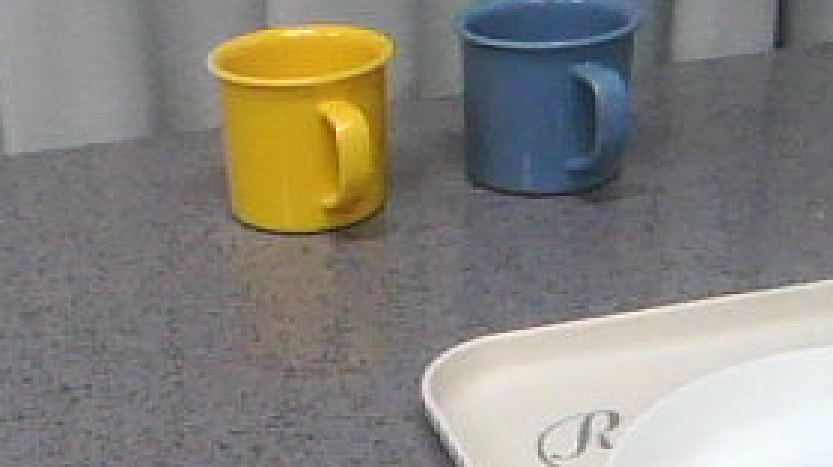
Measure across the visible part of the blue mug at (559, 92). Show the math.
Real size ≈ 7.0 cm
Opposite edges: (465, 92), (626, 92)
Apparent size = 626 - 465 = 161 px
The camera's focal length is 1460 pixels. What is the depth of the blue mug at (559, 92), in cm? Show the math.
Distance from the camera = focal length · real size / apparent size = 1460 · 7.0 / 161 = 63.5 cm
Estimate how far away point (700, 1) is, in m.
0.748
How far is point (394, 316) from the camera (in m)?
0.533
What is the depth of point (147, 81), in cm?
72.5
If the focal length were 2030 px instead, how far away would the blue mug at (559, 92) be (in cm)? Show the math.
Distance from the camera = focal length · real size / apparent size = 2030 · 7.0 / 161 = 88.3 cm
